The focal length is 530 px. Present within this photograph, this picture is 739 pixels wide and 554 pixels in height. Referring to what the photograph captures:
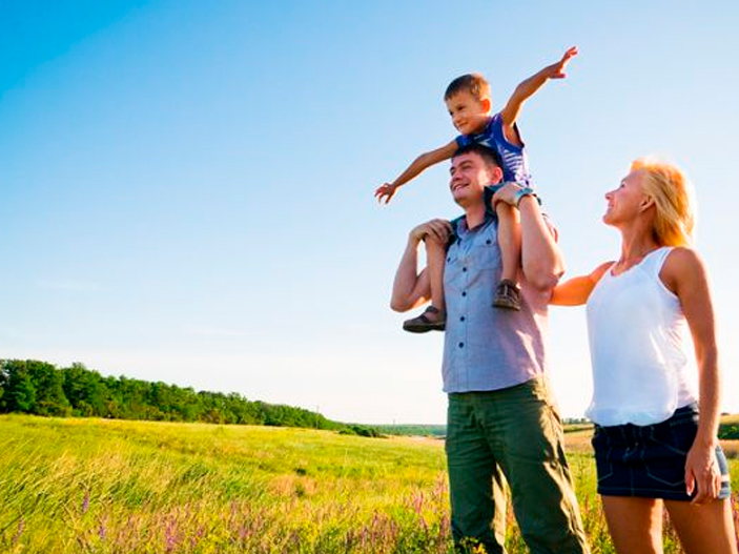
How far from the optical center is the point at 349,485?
62.1 feet

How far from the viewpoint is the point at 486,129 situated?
4063mm

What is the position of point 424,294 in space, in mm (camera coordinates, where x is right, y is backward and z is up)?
(376, -3586, -119)

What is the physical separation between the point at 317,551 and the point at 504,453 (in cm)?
214

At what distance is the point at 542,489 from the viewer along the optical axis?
247cm

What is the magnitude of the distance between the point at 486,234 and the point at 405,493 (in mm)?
7131

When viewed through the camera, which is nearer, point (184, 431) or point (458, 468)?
point (458, 468)

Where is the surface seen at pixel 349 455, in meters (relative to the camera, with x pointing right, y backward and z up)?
(-1.37, -39.46, -13.13)

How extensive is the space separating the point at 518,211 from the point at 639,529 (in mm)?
1634

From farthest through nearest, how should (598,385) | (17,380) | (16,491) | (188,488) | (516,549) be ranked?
(17,380)
(188,488)
(16,491)
(516,549)
(598,385)

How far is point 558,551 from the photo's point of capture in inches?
95.7

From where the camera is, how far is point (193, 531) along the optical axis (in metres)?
4.45

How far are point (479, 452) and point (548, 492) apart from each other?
45 centimetres

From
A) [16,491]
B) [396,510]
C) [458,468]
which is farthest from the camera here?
[16,491]

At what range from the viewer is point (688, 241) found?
2.42m

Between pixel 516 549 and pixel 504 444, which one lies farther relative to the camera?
pixel 516 549

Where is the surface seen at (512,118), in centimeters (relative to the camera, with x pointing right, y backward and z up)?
(106, -388, 117)

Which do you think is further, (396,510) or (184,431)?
(184,431)

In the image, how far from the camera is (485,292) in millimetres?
2971

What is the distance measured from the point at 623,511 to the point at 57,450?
47.4 ft

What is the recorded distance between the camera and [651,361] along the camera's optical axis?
87.0 inches

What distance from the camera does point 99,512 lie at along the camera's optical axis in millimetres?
6622

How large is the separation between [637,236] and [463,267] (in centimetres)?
99
